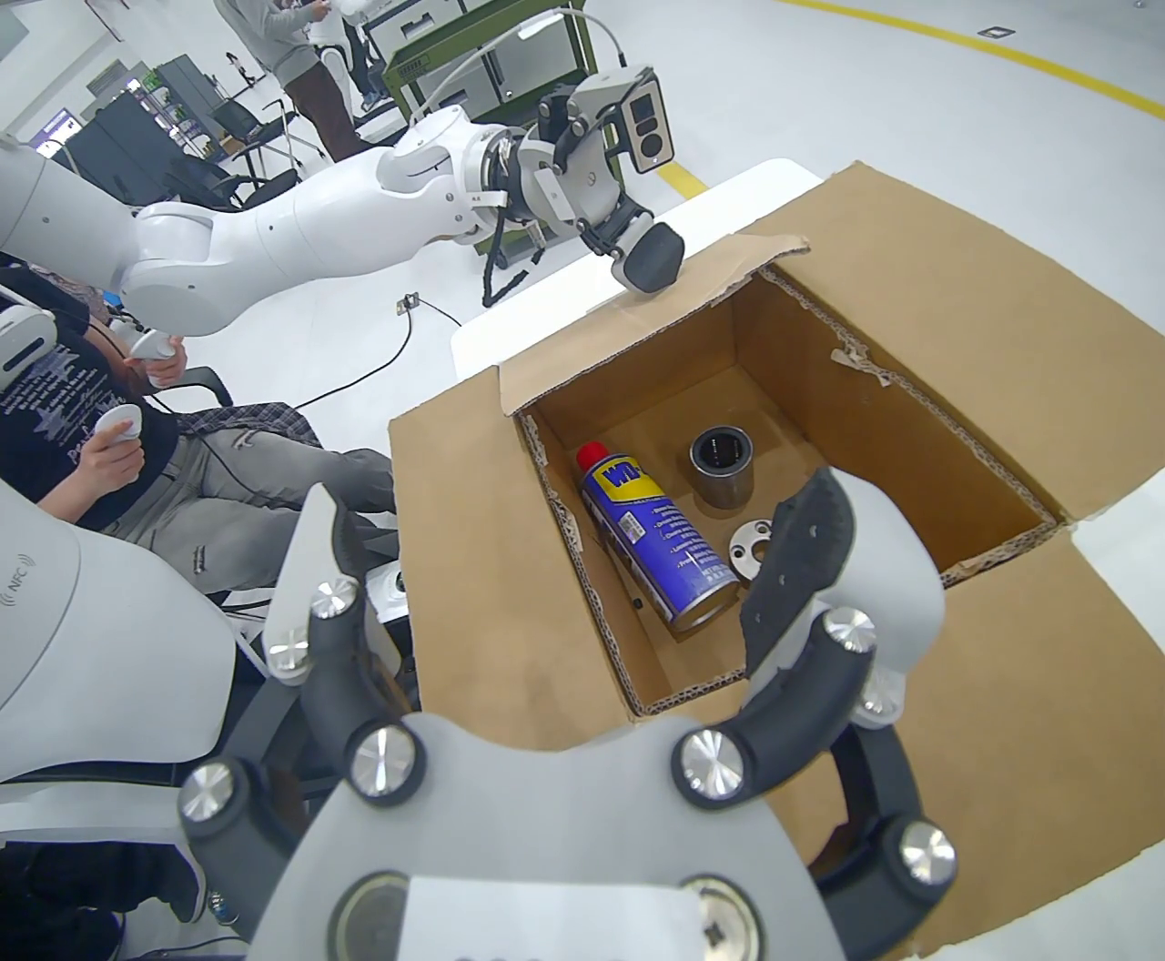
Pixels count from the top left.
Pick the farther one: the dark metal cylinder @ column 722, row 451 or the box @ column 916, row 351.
The dark metal cylinder.
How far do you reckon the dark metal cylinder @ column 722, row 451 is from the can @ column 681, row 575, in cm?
12.3 centimeters.
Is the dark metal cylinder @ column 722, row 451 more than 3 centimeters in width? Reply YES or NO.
YES.
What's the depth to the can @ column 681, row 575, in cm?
33.2 centimeters.
